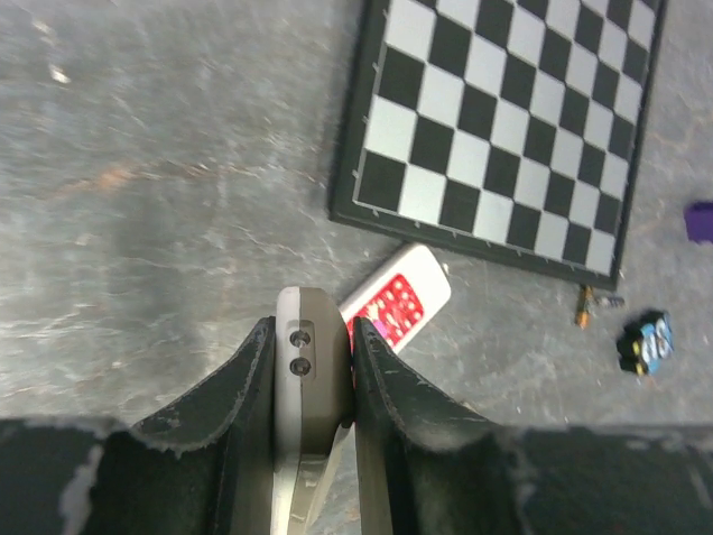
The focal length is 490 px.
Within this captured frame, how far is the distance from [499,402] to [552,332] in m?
0.09

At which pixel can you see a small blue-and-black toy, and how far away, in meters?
[647,342], 0.515 meters

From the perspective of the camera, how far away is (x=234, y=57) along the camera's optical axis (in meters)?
0.29

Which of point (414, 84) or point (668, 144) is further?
point (668, 144)

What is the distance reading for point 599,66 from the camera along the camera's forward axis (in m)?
0.43

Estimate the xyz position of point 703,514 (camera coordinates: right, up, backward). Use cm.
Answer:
(2.2, -1.6, -3.2)

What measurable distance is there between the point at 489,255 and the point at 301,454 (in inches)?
11.64

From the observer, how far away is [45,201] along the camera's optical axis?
23.9cm

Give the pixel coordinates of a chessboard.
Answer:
(512, 122)

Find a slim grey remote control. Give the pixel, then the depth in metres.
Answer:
(311, 358), 0.123 metres

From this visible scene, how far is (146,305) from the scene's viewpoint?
0.27 metres

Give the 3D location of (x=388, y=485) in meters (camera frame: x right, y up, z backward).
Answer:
(0.005, -0.032, -0.071)

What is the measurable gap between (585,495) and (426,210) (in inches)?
12.57

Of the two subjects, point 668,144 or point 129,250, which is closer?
point 129,250

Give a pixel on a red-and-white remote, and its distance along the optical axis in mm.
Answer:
[400,302], 343 mm

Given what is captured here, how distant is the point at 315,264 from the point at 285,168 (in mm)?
66

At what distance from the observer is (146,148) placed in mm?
263

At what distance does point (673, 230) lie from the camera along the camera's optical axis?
559 mm

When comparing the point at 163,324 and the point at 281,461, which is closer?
the point at 281,461

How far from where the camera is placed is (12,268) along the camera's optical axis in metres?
0.23

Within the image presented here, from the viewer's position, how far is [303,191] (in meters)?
0.32

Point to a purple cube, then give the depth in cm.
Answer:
(710,220), 55.0 cm
